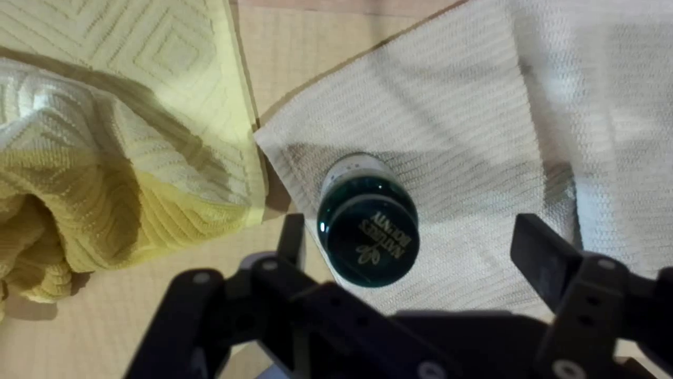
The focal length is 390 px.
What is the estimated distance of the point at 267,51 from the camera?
0.811 ft

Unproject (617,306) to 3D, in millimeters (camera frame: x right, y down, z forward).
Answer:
(66, 27, 92)

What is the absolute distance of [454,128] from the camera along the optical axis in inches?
9.99

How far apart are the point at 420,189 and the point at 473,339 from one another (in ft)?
0.58

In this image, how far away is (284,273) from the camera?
11.1 centimetres

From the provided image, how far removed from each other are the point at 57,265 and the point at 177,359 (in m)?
0.24

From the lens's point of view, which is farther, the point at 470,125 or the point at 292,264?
the point at 470,125

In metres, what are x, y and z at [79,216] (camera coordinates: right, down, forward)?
(-0.146, 0.014, 0.217)

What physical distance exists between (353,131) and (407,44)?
0.208 feet

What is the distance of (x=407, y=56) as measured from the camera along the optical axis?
24.3 cm

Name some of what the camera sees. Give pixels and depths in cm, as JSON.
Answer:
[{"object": "rough-woven cream cloth", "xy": [473, 158], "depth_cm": 25.8}]

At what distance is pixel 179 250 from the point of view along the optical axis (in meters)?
0.28

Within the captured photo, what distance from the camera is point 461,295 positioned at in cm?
27.9

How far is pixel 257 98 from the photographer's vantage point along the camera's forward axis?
0.25 meters

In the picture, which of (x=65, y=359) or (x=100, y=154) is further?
(x=65, y=359)

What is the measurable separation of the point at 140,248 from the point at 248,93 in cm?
13.0

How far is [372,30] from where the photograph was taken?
0.24m

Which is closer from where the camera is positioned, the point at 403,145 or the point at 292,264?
the point at 292,264
